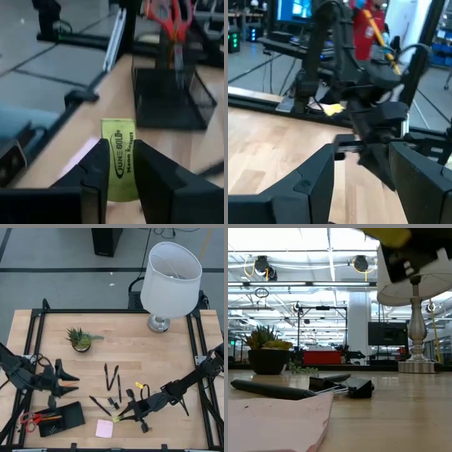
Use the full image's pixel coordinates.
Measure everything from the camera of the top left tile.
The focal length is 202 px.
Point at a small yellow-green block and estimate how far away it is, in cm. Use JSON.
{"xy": [118, 140], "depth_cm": 11.0}
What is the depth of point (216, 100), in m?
0.365
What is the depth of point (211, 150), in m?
0.270
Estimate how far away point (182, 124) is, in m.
0.298
